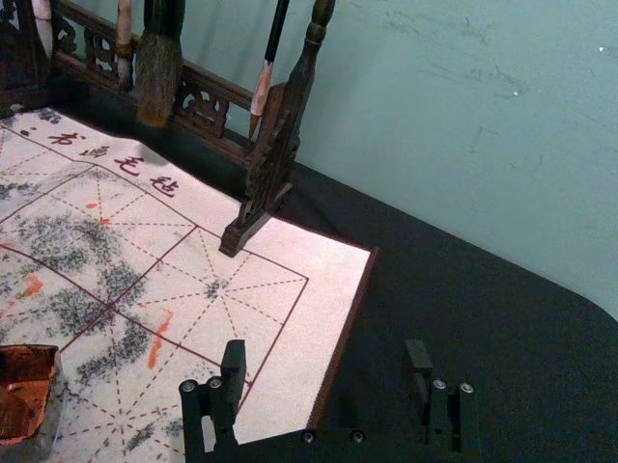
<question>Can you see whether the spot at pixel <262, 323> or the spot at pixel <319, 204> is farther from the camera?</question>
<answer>Of the spot at pixel <262, 323> and the spot at pixel <319, 204>, the one sitting further away is the spot at pixel <319, 204>.</answer>
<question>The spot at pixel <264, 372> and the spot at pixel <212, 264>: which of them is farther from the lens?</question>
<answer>Between the spot at pixel <264, 372> and the spot at pixel <212, 264>, the one lying at greater depth is the spot at pixel <212, 264>.</answer>
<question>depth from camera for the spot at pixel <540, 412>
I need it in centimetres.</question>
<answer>The camera is separated from the spot at pixel <540, 412> by 26.7 cm.</answer>
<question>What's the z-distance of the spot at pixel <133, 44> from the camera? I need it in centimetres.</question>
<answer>The spot at pixel <133, 44> lies at roughly 29.0 cm from the camera.</answer>
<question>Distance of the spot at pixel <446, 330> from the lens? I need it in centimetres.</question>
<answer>Relative to the camera, the spot at pixel <446, 330> sits at a depth of 30.0 cm.</answer>
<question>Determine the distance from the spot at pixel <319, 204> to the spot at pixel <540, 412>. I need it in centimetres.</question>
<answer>Going straight from the spot at pixel <319, 204> to the spot at pixel <540, 412> covers 24.5 cm.</answer>
